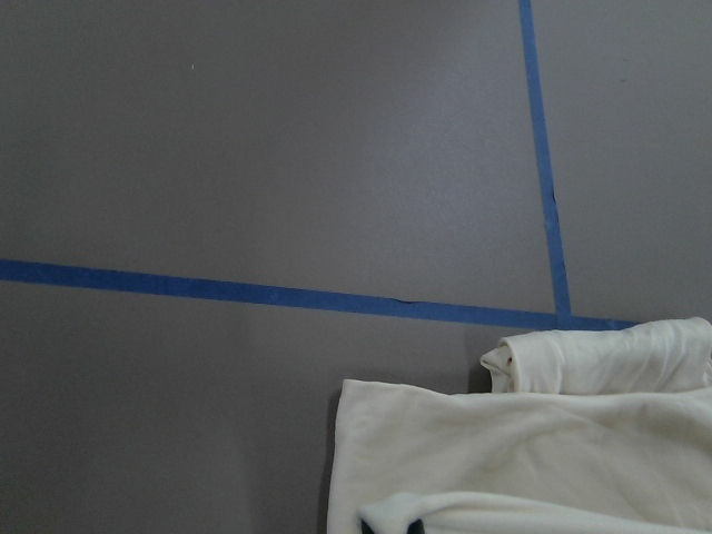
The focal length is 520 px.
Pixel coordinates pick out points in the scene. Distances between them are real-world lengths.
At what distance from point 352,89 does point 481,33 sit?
0.364 feet

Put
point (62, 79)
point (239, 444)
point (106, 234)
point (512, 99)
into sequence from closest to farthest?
point (239, 444)
point (106, 234)
point (62, 79)
point (512, 99)

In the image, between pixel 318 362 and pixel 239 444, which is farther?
pixel 318 362

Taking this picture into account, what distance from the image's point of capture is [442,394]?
0.254m

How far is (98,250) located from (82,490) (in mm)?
109

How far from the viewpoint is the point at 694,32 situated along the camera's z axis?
0.411m

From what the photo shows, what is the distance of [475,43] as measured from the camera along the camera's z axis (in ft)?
1.162

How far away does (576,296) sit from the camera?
30.6 centimetres

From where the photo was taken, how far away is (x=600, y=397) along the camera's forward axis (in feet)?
0.896

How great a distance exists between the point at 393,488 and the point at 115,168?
0.212 m

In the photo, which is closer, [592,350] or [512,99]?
[592,350]

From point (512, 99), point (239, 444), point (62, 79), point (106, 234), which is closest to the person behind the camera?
point (239, 444)

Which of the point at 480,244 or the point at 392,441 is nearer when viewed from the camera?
the point at 392,441

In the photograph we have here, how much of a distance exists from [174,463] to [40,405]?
6.4 cm

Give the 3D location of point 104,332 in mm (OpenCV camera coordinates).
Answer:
(-119, 29, 243)

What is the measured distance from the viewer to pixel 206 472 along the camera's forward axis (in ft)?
0.757

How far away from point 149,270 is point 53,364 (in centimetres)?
5.9

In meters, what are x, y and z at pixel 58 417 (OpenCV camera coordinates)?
(-0.131, 0.065, 0.227)

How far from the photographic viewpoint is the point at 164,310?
0.251 metres

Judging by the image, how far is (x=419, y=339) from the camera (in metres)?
0.275

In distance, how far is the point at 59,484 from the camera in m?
0.218

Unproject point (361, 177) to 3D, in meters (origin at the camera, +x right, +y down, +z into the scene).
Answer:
(0.003, -0.054, 0.300)

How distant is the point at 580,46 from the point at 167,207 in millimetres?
311
